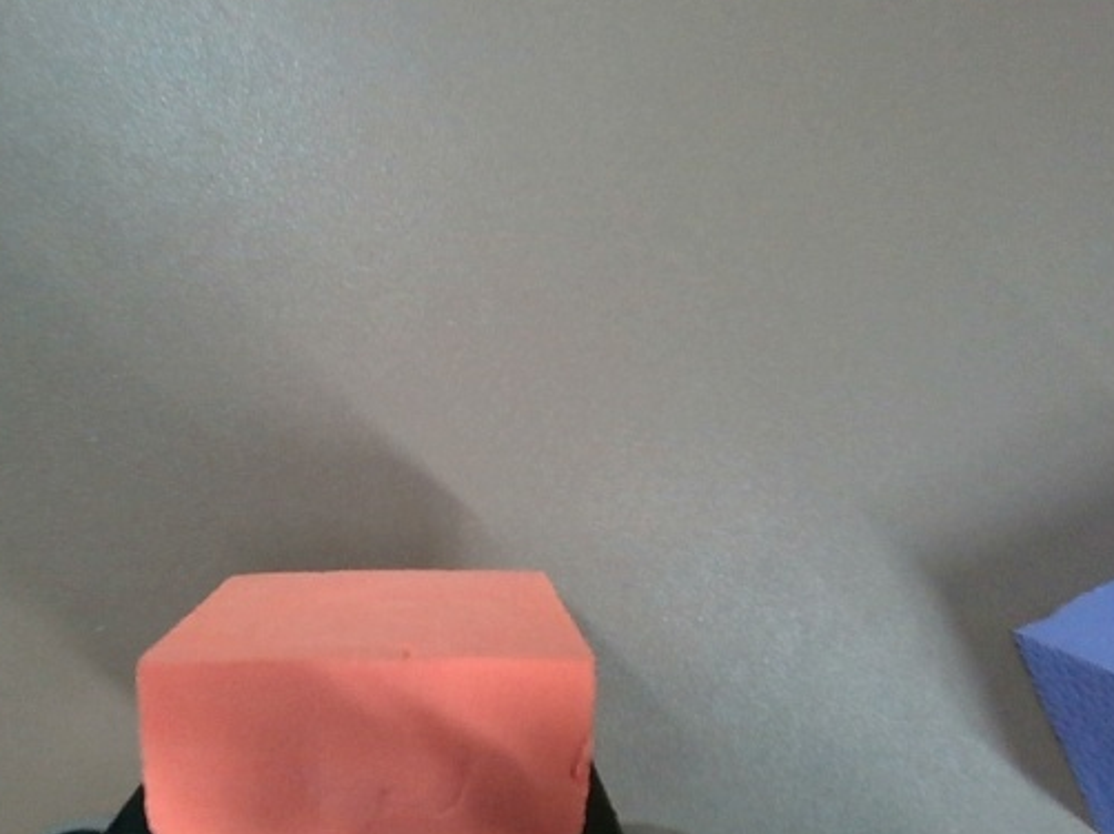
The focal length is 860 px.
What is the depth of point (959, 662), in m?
0.207
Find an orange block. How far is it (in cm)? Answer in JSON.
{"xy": [367, 739], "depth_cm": 11.2}
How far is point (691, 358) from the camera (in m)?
0.201
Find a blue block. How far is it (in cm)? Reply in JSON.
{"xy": [1081, 651], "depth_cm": 18.6}
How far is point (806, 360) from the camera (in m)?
0.201
